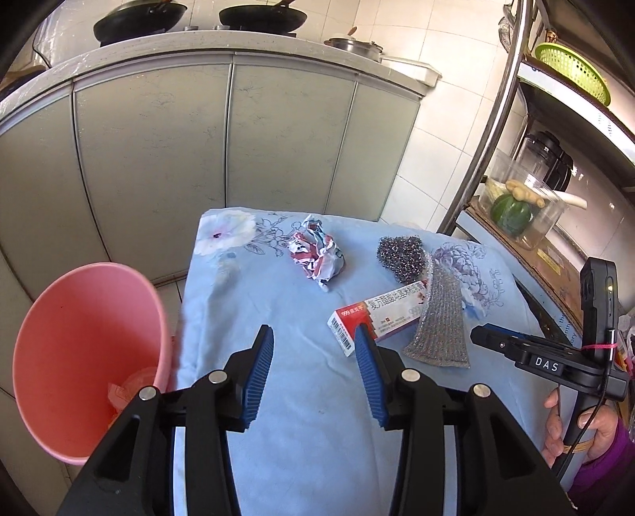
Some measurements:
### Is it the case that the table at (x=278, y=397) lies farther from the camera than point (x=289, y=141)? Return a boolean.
false

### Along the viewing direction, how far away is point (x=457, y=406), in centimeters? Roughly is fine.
6 centimeters

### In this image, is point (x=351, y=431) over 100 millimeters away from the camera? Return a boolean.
true

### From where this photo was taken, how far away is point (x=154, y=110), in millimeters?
377 millimeters

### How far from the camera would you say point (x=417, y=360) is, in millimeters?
225 millimeters

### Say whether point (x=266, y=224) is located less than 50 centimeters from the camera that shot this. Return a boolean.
true

